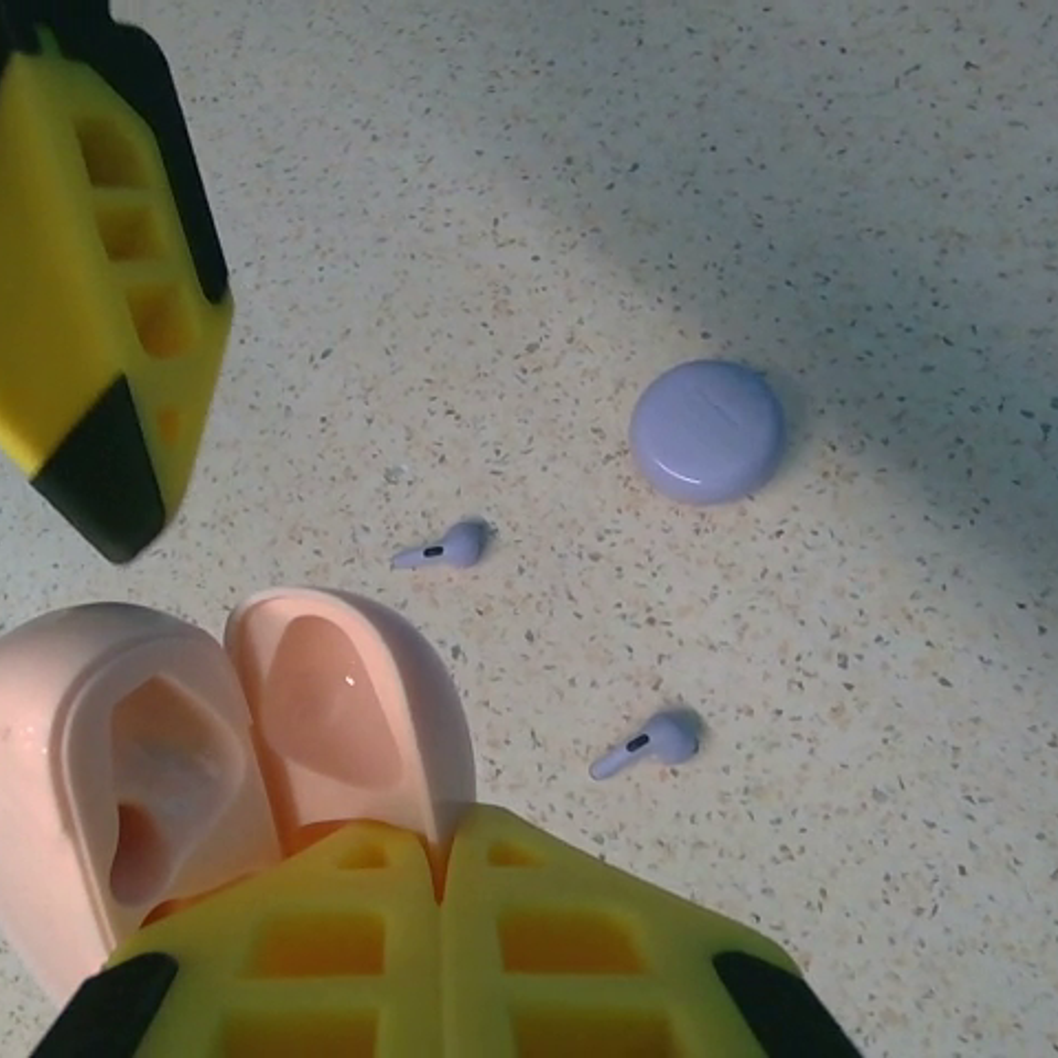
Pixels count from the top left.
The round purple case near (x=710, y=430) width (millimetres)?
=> About 49 millimetres
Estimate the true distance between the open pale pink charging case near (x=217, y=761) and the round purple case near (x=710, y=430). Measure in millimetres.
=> About 231 millimetres
